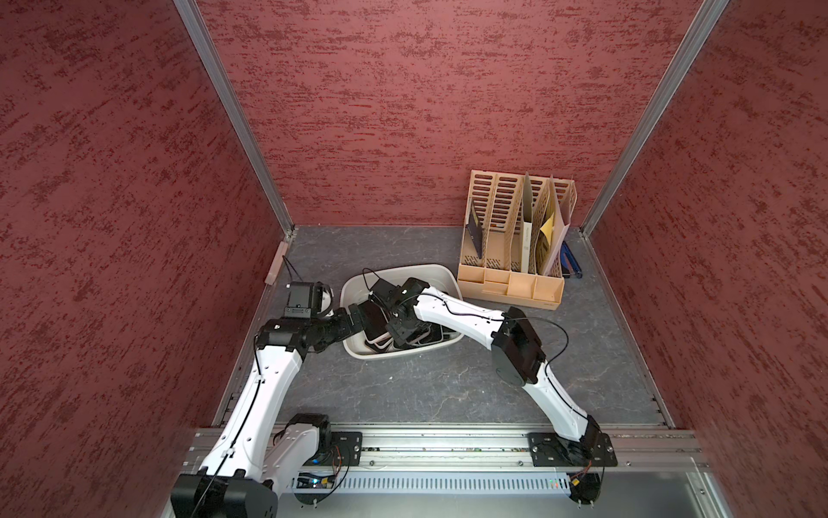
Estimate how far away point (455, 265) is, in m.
1.009
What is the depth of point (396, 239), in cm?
119.9
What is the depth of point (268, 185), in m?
1.086
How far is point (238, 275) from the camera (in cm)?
94.3
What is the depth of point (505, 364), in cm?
55.2
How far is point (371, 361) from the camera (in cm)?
89.6
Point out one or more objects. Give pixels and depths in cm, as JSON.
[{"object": "dark blue booklet", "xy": [473, 226], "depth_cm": 112.0}]
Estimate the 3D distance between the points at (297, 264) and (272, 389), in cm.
72.4
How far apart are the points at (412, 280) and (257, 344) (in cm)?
31.8
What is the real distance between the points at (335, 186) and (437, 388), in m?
0.758
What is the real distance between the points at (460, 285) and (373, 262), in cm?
34.2
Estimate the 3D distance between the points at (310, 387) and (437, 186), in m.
0.754
